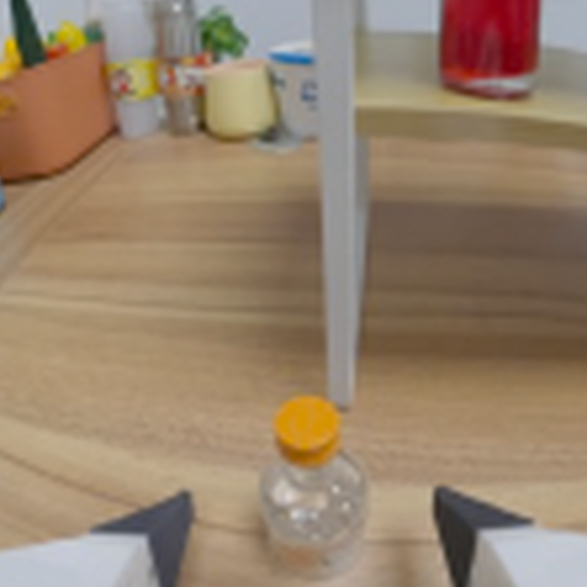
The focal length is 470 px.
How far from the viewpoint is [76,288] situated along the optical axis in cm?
34.4

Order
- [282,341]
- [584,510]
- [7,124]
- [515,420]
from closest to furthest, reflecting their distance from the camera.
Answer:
[584,510], [515,420], [282,341], [7,124]

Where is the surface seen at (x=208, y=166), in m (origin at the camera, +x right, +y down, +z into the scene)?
(-0.096, -0.143, 0.505)

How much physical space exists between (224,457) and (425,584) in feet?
0.381

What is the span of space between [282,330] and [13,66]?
0.519 metres

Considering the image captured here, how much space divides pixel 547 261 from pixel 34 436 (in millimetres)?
381

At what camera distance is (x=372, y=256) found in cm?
34.8

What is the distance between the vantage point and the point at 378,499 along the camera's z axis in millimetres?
198

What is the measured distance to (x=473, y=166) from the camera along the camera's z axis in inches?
18.22

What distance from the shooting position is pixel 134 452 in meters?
0.227

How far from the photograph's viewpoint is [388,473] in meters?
0.208

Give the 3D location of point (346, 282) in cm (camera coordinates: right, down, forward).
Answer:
(2.1, -0.4, 18.5)

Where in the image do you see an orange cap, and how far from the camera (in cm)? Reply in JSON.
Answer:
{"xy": [309, 425], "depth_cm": 12.2}

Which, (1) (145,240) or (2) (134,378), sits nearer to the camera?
(2) (134,378)

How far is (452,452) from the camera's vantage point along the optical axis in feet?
0.700

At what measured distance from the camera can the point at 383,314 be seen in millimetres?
297

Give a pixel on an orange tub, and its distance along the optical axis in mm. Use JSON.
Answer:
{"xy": [44, 108], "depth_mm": 477}

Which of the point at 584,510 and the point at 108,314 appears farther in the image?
the point at 108,314

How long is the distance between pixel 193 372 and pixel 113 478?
81 mm

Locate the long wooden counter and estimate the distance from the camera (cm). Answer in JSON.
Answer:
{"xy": [505, 277], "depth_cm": 31.5}
